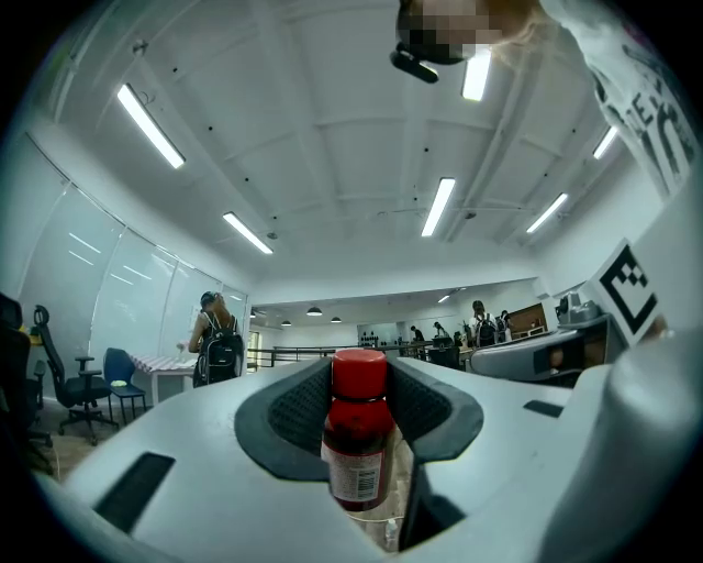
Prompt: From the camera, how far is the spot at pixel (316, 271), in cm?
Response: 410.5 centimeters

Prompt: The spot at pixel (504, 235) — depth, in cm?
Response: 360.3 centimeters

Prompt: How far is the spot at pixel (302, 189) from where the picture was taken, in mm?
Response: 2804 millimeters

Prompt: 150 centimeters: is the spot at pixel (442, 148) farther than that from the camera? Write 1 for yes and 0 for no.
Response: 1

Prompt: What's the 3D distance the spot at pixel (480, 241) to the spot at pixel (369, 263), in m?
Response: 3.225 meters

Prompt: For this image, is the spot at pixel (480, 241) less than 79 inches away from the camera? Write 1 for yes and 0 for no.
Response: 0

